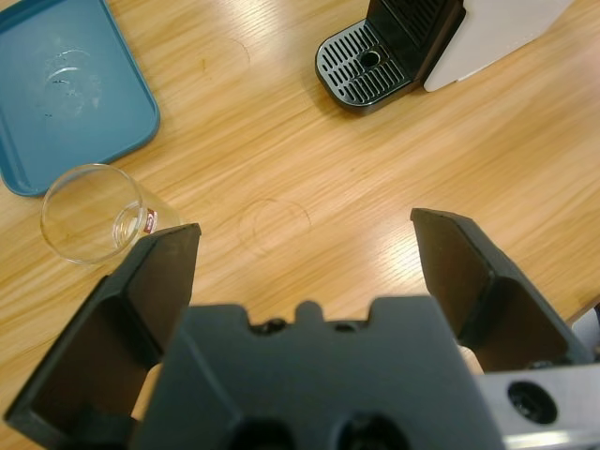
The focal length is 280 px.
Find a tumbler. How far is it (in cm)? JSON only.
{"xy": [89, 214], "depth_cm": 28.0}
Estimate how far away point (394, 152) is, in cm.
29.6
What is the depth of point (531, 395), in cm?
4.9
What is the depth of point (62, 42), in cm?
30.3
